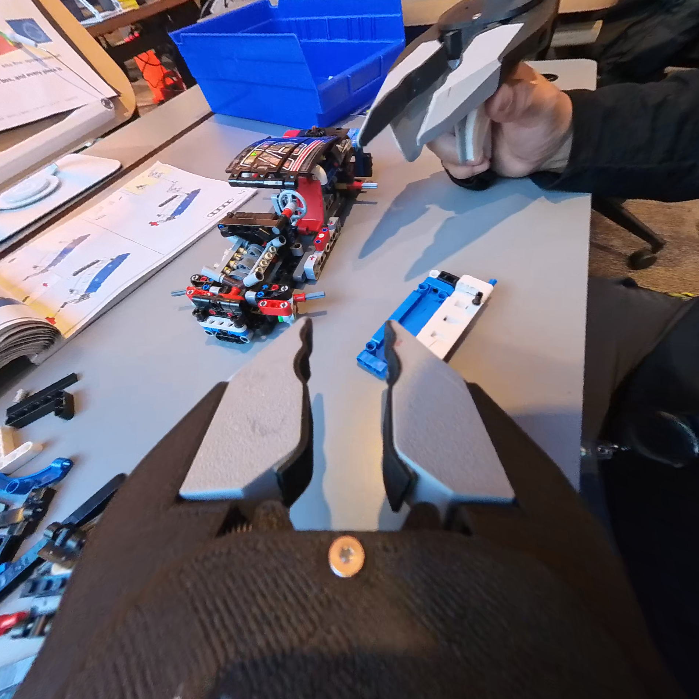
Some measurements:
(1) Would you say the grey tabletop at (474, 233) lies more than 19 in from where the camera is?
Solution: no
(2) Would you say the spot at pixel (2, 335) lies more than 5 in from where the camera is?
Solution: yes
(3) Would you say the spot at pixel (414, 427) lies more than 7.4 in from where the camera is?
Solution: no
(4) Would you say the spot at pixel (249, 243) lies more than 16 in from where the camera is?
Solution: no
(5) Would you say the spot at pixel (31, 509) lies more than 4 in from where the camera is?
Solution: yes
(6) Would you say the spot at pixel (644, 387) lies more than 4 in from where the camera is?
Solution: yes
